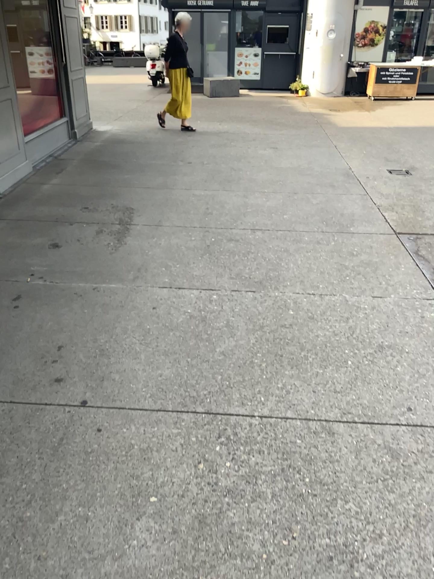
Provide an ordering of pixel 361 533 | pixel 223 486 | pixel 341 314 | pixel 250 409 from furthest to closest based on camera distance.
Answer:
pixel 341 314
pixel 250 409
pixel 223 486
pixel 361 533

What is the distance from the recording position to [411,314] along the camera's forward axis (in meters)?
2.81

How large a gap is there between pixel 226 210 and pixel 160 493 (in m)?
3.07

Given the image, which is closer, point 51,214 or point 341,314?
point 341,314

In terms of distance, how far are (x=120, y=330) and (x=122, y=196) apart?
2.42 metres

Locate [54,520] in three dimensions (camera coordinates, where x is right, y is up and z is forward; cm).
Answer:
(-53, -78, 160)

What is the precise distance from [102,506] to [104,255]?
6.95ft

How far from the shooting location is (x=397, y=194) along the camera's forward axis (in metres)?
4.77

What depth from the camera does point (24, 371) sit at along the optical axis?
2.29m

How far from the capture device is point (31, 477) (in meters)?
1.74

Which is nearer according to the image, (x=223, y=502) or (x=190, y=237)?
(x=223, y=502)

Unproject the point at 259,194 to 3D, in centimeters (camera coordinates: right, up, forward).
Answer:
(44, 89, 485)

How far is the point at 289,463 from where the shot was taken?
1.81m

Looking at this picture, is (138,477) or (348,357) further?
(348,357)

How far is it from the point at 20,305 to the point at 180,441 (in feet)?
4.79

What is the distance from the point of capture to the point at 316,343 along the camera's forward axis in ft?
8.30

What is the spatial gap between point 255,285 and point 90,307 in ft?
3.41

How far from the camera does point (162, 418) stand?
2.02 meters

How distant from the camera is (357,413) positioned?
2.06 m

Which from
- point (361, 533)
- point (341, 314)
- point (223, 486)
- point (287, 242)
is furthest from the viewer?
point (287, 242)

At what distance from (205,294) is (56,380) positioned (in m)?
1.09

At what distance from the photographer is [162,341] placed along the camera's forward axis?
253 cm

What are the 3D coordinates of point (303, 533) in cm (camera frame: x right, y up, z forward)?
(28, -81, 156)
